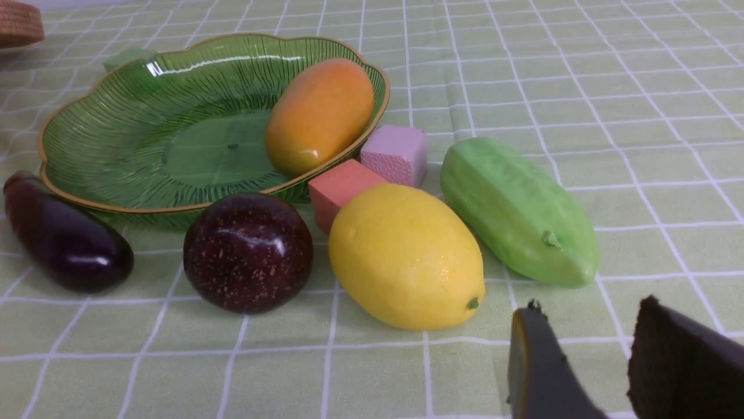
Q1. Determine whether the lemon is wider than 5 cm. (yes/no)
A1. yes

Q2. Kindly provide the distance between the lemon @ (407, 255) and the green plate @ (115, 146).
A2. 28.3 cm

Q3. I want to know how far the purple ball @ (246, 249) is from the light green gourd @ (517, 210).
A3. 14.6 cm

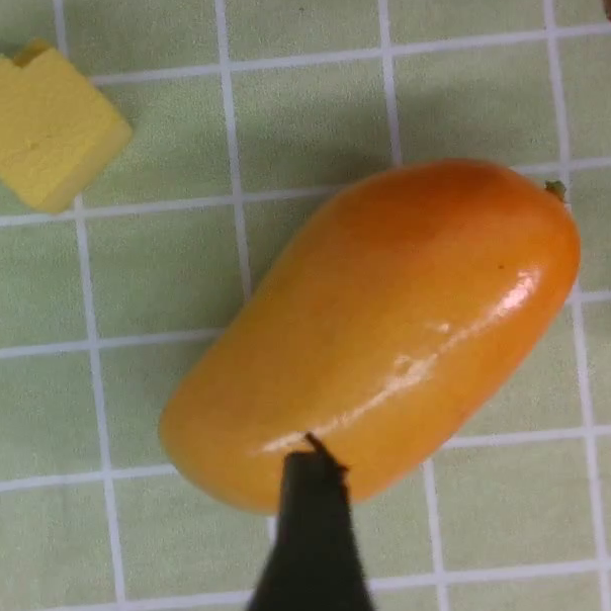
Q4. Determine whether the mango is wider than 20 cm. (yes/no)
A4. no

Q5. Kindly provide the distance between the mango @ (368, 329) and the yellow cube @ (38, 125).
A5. 10.1 cm

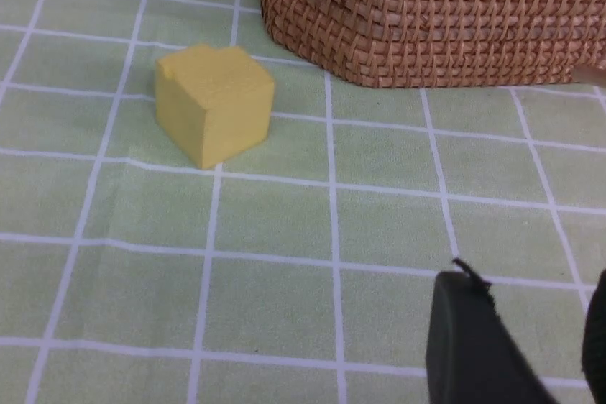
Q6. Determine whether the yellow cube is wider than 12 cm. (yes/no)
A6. no

